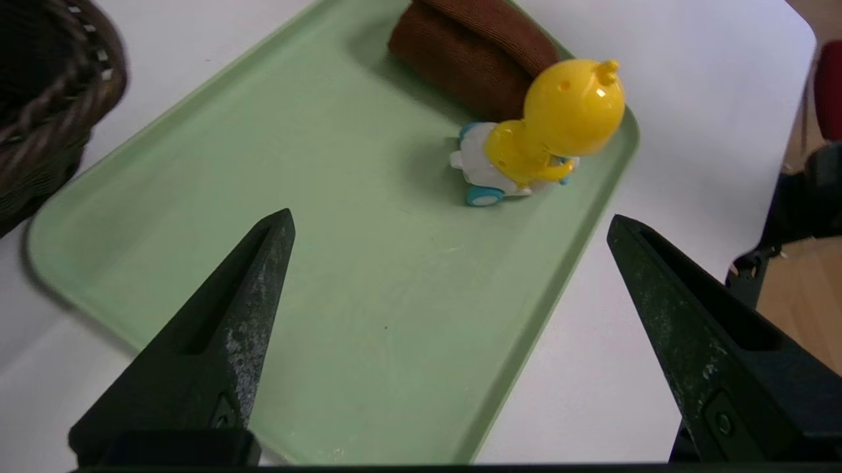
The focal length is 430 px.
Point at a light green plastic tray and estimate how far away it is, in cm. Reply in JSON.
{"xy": [314, 133], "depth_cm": 28.6}
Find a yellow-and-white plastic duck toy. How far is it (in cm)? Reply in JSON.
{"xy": [518, 155], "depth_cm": 27.3}
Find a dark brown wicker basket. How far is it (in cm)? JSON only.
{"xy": [45, 127], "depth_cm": 14.6}
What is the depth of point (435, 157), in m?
0.312
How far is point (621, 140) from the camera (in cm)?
38.5
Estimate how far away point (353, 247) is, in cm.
27.2
